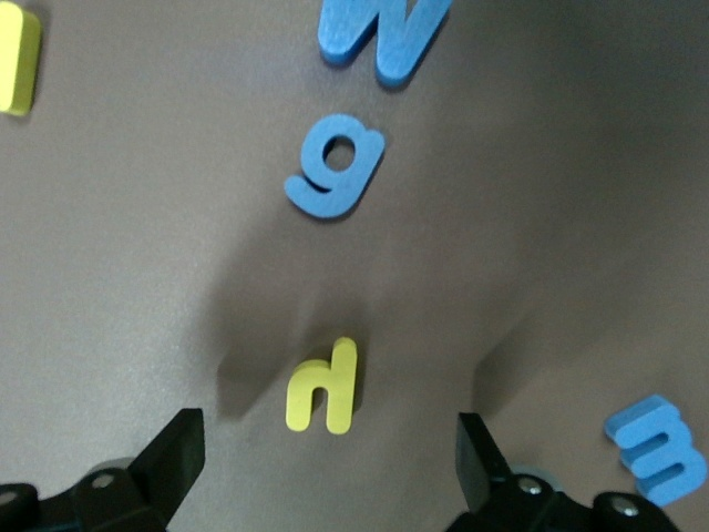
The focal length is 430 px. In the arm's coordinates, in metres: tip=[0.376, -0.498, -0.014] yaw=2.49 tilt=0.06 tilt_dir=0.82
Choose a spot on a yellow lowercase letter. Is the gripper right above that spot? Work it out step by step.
Yellow lowercase letter: at (324, 386)
Spot straight below the gripper: (331, 433)
Error right in the picture ≈ -0.002 m
Error up in the picture ≈ 0.025 m
Picture right, in the arm's axes = (cos(yaw), sin(yaw)) = (cos(2.49), sin(2.49)) = (-0.795, 0.606)
Picture up, in the arm's axes = (-sin(yaw), cos(yaw)) = (-0.606, -0.795)
Move = error right · picture right + error up · picture up = -0.002 · (-0.795, 0.606) + 0.025 · (-0.606, -0.795) = (-0.014, -0.021) m
Goal = tip + move = (0.376, -0.498) + (-0.014, -0.021) = (0.362, -0.519) m
Distance to move = √((-0.014)² + (-0.021)²) = 0.025 m
Lined up (within 0.02 m)? 0.025 ≥ 0.02, so no
